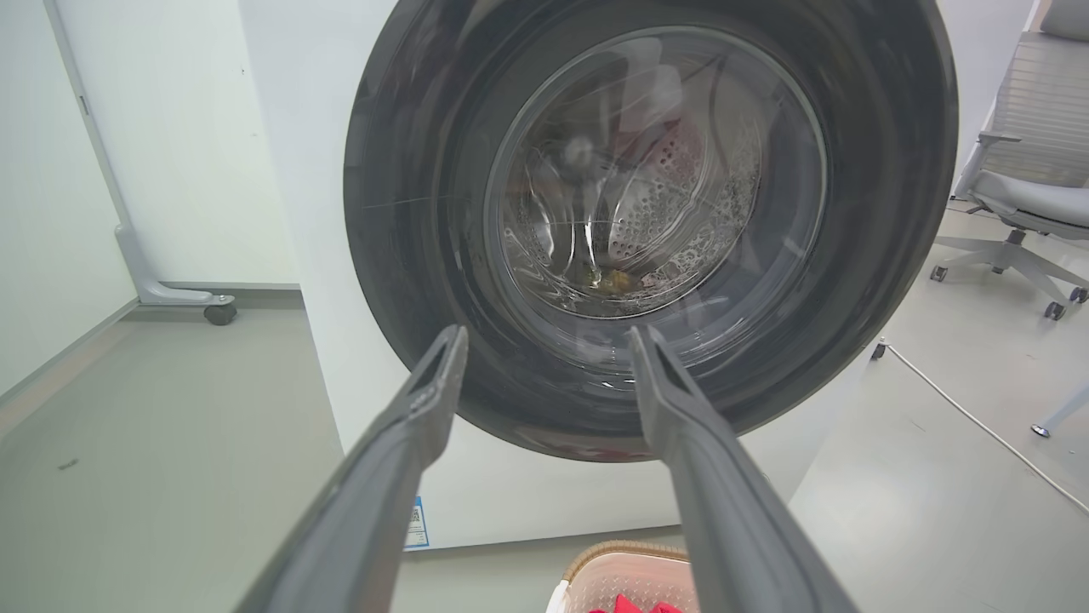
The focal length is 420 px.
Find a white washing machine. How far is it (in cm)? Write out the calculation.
Location: (576, 169)
Edges: (300, 274), (915, 274)
Size in pixels = 915 - 300 = 615 px
Real size: about 53.3 cm
Distance from the camera = focal length * real size / size in pixels = 420 * 53.3 / 615 = 36.4 cm
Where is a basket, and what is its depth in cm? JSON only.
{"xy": [636, 569], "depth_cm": 48.0}
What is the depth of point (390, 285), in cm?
33.1
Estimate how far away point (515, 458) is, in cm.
49.7
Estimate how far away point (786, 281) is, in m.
0.388
